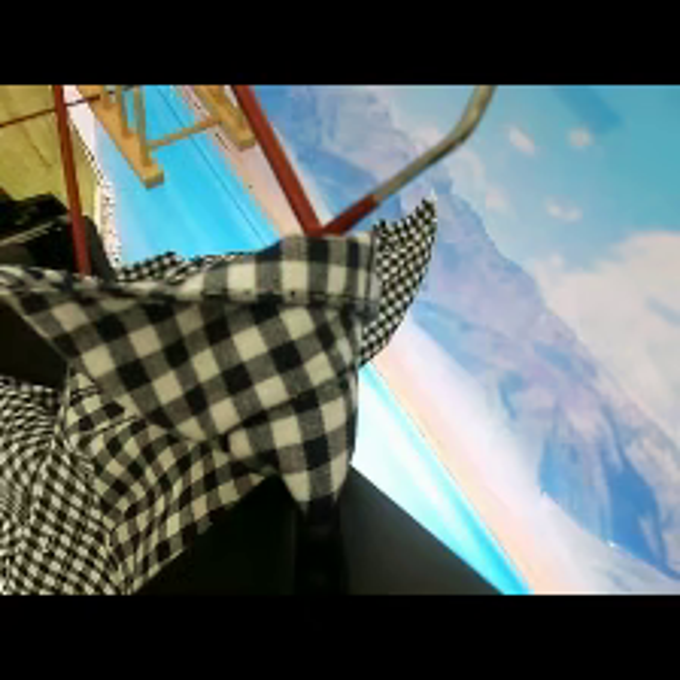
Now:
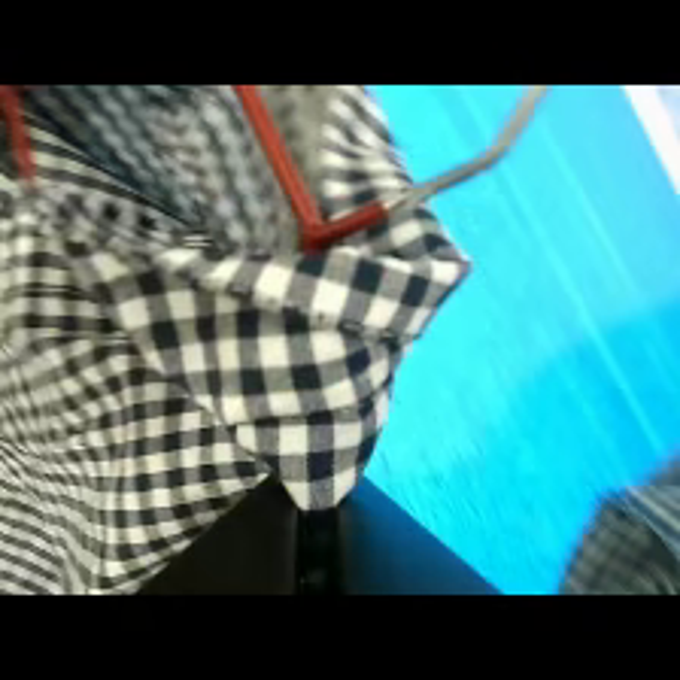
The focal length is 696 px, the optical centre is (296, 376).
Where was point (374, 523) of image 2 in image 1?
on the gripper
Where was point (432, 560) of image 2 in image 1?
on the gripper
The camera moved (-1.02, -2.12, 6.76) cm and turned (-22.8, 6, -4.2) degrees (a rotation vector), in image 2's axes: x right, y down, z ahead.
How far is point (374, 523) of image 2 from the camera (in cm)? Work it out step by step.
Same point in image 1: it moves with the camera, so can't triangulate
Depth by eye ~ 13.3 cm
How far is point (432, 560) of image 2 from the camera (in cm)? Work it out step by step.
Same point in image 1: it moves with the camera, so can't triangulate
Depth by eye ~ 11.7 cm
